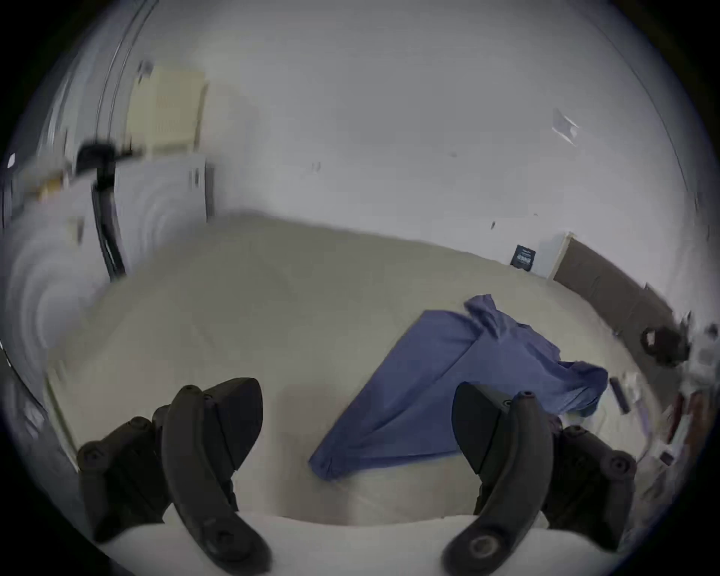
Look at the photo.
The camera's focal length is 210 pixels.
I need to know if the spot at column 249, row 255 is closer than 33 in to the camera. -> yes
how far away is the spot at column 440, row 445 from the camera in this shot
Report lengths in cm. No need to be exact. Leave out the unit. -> 23
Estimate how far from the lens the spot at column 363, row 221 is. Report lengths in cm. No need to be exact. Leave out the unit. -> 103
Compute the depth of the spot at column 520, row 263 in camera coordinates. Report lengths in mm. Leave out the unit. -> 1077
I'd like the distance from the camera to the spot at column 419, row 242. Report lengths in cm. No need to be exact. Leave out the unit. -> 110
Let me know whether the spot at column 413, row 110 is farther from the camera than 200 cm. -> no
